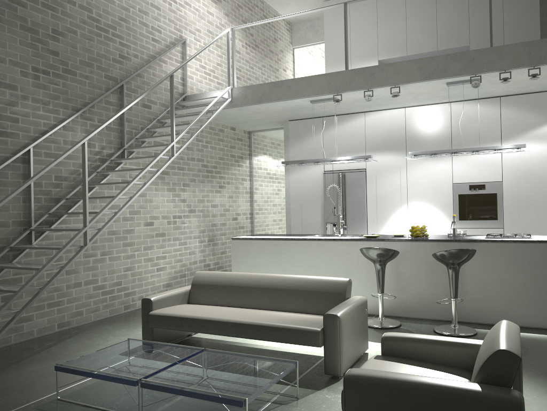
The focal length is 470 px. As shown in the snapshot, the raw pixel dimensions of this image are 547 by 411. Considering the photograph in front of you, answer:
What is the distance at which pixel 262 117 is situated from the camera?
8347mm

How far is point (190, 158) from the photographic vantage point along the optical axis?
8.00m

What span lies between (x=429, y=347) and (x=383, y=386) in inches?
31.6

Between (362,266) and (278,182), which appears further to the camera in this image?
(278,182)

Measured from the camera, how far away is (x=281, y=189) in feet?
31.0

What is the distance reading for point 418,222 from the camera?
25.0 feet

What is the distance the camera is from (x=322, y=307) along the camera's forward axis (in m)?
4.50

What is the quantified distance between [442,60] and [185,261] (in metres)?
4.87

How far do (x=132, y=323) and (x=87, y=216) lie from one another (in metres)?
1.72

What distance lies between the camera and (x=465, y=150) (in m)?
6.15

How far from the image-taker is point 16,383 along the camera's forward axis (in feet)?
12.8

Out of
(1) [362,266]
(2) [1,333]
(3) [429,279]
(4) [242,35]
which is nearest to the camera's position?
(2) [1,333]

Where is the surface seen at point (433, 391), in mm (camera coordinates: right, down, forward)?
(757, 879, 2243)

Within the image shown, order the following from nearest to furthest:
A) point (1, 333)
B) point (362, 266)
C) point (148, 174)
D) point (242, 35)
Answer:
point (1, 333) < point (362, 266) < point (148, 174) < point (242, 35)

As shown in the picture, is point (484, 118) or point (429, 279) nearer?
point (429, 279)

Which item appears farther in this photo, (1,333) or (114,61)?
(114,61)

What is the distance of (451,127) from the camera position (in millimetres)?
7404

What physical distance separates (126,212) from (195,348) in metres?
3.26

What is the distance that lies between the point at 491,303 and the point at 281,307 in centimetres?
253

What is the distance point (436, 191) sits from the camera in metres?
7.51

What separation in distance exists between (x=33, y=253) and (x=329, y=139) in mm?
5031

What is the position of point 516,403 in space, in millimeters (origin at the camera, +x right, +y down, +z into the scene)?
(1074, 871, 2090)

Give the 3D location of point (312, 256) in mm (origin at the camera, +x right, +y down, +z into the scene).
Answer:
(532, 684, 6422)
